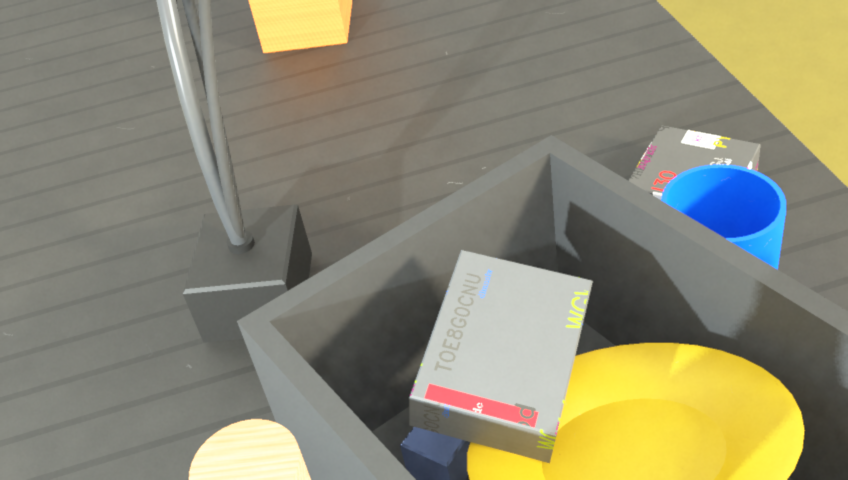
1. Say the depth of the box @ (501, 356).
436 millimeters
2. Say the depth of the spot at (614, 155).
707 millimeters
3. Say the depth of the spot at (725, 428).
422 millimeters
4. Say the depth of the spot at (75, 418).
591 millimeters
5. Say the depth of the spot at (462, 203).
503 millimeters
